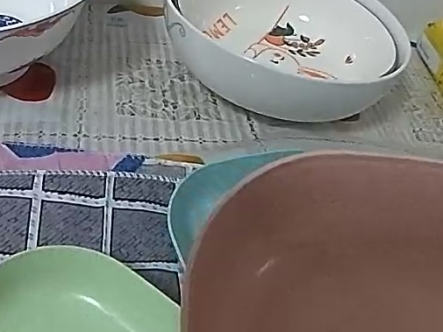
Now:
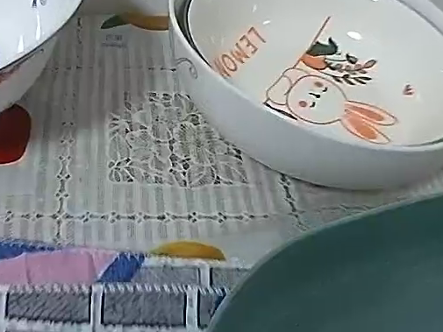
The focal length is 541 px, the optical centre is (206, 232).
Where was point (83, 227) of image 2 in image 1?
[97, 143]
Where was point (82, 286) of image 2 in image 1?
[99, 172]
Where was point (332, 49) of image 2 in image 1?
[289, 31]
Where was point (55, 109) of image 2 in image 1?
[73, 67]
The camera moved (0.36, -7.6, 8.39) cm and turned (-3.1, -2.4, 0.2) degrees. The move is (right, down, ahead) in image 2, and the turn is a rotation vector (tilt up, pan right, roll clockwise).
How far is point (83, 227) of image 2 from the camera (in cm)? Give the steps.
In image 1: (97, 143)
Lens distortion: small
Corrected for the turn = (97, 143) rotated by (3.1, 2.4, -0.2) degrees = (119, 114)
Parallax in y = 114 - 227 = -113 px
Pixels from centre = 114 - 232 = -118 px
Depth = (focal length * move down - pixels from centre * move ahead) / parallax = (541 * (-7.6) - (-118) * 8.39) / (-113) = (-4111.6 - (-990.02)) / (-113) = -3121.58 / (-113) = 27.6 cm
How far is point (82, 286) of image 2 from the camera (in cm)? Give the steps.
In image 1: (99, 172)
Lens distortion: small
Corrected for the turn = (99, 172) rotated by (3.1, 2.4, -0.2) degrees = (121, 143)
Parallax in y = 143 - 286 = -143 px
Pixels from centre = 143 - 232 = -89 px
Depth = (focal length * move down - pixels from centre * move ahead) / parallax = (541 * (-7.6) - (-89) * 8.39) / (-143) = (-4111.6 - (-746.71)) / (-143) = -3364.89 / (-143) = 23.5 cm
